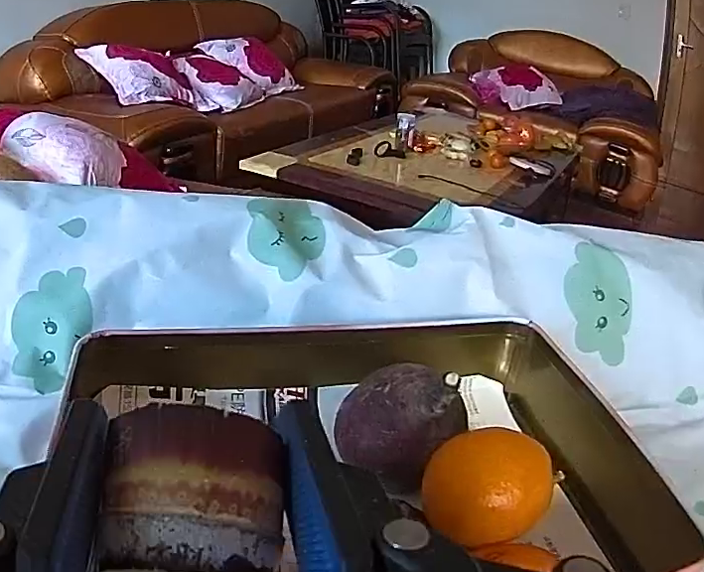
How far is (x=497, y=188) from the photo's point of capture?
1.72m

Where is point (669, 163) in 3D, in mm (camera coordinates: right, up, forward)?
(2327, 808, 3885)

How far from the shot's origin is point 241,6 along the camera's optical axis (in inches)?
129.81

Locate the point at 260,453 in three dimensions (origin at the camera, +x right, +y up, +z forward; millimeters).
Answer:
(-15, -29, 102)

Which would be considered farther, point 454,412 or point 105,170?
point 105,170

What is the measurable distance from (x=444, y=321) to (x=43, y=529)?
0.708ft

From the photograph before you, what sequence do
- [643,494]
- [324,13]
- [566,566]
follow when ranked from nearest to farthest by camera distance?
[566,566] < [643,494] < [324,13]

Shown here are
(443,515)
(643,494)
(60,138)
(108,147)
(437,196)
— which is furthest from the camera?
(437,196)

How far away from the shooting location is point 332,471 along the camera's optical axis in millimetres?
95

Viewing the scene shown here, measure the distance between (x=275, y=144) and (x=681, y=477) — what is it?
251.1 centimetres

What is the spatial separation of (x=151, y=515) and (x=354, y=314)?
199mm

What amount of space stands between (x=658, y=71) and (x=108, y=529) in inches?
176.13

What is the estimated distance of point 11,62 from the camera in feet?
7.18

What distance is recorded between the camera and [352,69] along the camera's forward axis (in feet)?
11.77

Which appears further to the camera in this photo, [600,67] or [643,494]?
[600,67]

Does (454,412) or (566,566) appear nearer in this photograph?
(566,566)

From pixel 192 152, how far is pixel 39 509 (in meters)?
2.22

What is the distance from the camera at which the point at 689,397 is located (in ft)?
0.98

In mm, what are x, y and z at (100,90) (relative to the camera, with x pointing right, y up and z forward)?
(-989, 798, 2225)

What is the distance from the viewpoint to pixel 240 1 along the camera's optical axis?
3324 mm

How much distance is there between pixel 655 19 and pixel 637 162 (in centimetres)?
138.5

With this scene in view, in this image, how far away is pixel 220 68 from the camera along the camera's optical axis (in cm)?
267.5

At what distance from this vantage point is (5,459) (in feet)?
0.68
